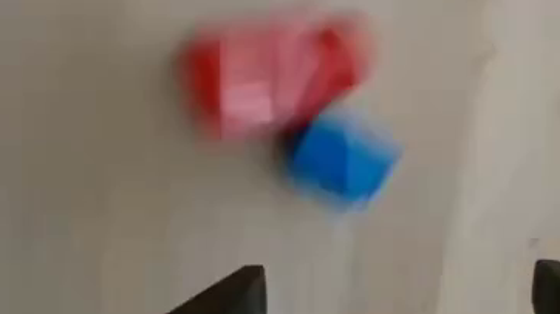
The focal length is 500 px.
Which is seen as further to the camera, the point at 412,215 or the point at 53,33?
the point at 412,215

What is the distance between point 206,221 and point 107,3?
0.082 metres

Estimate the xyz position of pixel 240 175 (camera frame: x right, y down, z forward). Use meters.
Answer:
(-0.014, 0.007, 0.192)

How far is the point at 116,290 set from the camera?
187 mm

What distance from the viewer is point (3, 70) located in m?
0.175

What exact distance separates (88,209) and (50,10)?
0.067 metres

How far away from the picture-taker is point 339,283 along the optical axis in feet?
0.671

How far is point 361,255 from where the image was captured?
8.07 inches

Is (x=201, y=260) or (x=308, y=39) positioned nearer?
(x=308, y=39)

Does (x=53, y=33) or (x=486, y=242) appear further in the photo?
(x=486, y=242)

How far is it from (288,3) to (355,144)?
61 millimetres

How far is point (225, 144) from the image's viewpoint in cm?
19.0

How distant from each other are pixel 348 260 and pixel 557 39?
0.137m

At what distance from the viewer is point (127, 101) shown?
0.599 ft

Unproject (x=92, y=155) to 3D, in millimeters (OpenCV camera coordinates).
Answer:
(-64, 0, 182)

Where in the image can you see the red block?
[271,70]

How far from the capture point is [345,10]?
0.194 meters

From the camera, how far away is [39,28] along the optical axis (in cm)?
17.6
